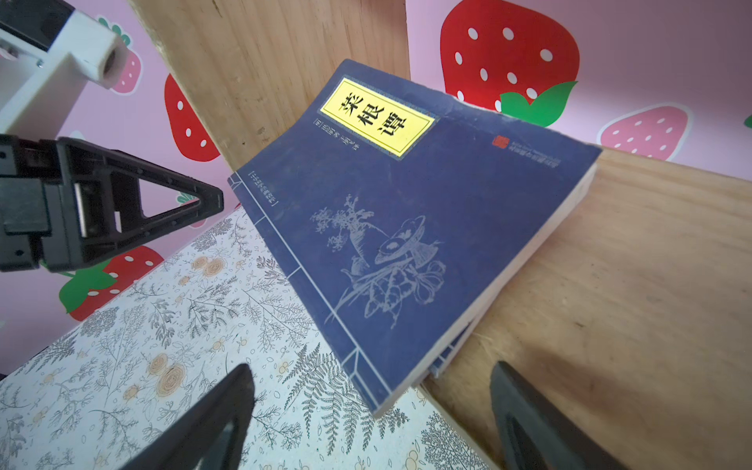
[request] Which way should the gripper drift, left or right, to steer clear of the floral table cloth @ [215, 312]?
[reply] right
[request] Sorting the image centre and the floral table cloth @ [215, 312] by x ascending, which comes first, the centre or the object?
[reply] the object
